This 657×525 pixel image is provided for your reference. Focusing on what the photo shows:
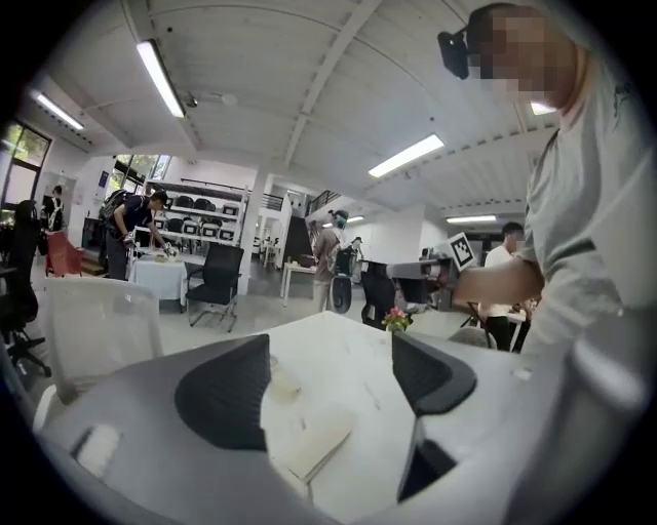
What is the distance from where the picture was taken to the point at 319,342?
21.18 inches

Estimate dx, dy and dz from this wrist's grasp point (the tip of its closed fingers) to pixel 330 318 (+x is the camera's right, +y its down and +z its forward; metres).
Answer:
(-0.017, 0.260, 0.678)

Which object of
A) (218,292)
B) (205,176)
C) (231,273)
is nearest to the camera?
(218,292)

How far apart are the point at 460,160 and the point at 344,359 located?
2.737 meters

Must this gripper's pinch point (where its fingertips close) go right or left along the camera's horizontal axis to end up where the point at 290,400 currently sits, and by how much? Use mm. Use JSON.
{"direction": "left", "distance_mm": 100}

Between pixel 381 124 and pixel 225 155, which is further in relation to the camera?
pixel 225 155

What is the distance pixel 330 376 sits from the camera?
0.366 metres

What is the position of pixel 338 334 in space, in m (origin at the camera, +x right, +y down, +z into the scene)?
(0.028, 0.325, 0.624)

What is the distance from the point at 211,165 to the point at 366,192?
302.15 inches

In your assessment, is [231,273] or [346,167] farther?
[346,167]

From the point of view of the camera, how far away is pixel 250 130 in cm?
195.5

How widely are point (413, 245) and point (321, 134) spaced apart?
10.551 ft

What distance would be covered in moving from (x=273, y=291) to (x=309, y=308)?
1.011m

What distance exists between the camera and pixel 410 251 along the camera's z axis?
3.739m

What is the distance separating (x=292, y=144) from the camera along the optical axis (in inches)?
83.05

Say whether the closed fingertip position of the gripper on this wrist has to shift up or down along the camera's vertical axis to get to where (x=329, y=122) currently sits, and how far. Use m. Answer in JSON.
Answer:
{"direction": "up", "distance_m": 1.974}

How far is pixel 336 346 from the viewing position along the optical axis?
0.533 meters

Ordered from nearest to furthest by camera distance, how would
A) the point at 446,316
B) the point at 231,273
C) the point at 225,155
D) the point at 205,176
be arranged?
the point at 231,273, the point at 225,155, the point at 446,316, the point at 205,176

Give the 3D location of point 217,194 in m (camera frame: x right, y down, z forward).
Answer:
(-2.080, -1.192, 2.294)

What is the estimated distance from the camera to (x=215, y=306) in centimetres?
206.9

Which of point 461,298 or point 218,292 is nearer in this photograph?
point 461,298

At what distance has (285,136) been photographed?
213.9 centimetres

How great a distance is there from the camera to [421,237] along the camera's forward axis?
3.510m

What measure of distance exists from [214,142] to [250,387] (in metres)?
3.948

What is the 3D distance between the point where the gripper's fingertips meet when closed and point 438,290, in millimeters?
263

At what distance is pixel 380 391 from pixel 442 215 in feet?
15.940

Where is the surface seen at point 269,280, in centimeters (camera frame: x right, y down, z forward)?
(-149.8, 50.1, 353.9)
